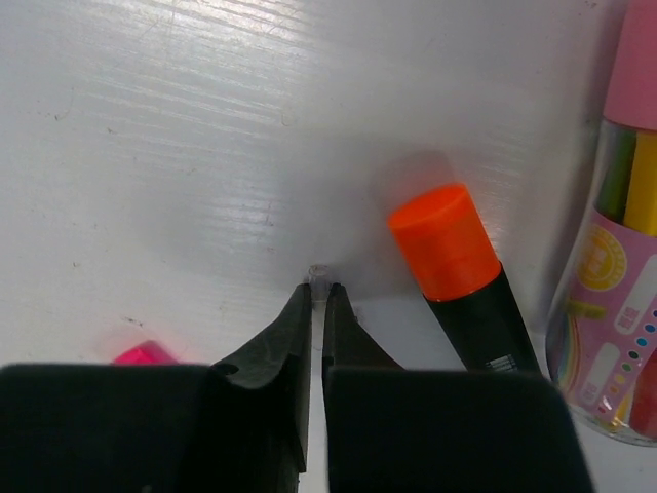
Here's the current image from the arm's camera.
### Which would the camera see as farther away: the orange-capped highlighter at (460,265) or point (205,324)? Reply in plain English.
Point (205,324) sits farther back.

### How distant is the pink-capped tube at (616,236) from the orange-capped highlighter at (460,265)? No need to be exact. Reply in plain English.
Roughly 42 millimeters in a straight line.

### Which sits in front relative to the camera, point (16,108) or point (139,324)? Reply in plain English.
Point (16,108).

